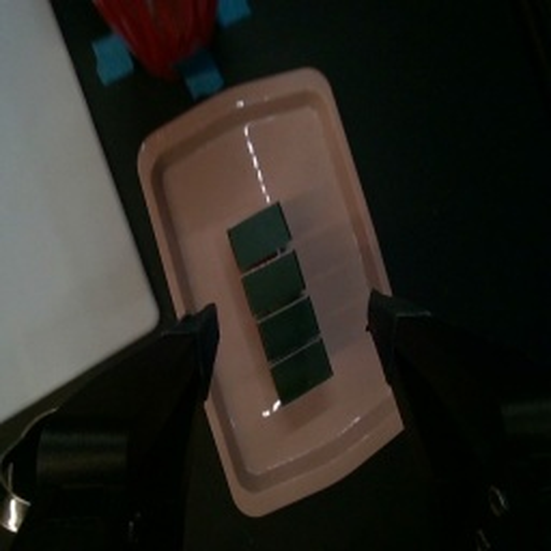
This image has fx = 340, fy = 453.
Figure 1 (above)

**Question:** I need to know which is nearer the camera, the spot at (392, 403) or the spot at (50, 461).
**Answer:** The spot at (50, 461).

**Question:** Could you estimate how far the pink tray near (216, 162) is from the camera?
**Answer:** Approximately 0.25 m.

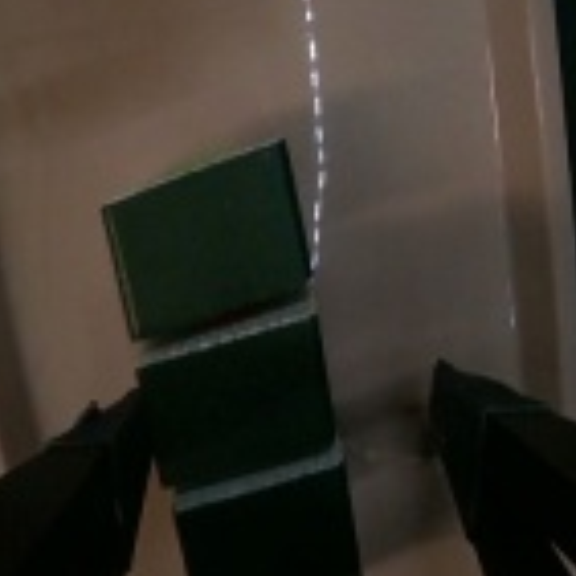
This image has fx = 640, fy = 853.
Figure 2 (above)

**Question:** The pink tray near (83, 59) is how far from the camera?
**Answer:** Approximately 0.16 m.

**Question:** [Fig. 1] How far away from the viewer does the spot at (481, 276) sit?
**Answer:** Approximately 0.28 m.

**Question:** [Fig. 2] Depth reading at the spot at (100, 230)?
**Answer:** Approximately 0.16 m.

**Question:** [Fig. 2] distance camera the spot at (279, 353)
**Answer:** Approximately 0.13 m.

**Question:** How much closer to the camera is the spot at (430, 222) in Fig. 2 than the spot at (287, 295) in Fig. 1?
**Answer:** 0.06 m.

